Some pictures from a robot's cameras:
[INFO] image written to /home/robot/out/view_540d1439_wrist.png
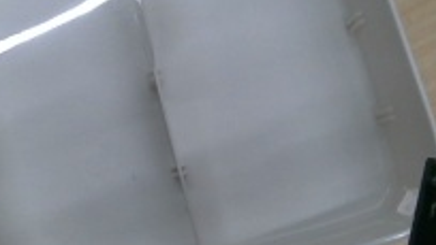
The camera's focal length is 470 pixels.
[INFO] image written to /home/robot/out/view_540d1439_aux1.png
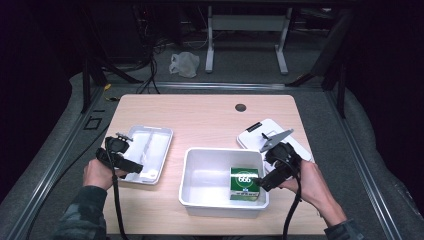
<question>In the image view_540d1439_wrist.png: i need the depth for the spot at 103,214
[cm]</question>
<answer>18.1 cm</answer>
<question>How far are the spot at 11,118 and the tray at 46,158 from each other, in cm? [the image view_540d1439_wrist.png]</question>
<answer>2.3 cm</answer>
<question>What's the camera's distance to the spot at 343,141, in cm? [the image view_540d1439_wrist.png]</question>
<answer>19.2 cm</answer>
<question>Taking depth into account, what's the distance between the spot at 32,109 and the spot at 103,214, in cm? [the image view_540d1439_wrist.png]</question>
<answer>5.3 cm</answer>
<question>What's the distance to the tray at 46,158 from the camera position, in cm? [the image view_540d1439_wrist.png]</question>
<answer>18.2 cm</answer>
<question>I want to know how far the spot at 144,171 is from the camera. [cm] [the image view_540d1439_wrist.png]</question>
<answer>18.4 cm</answer>
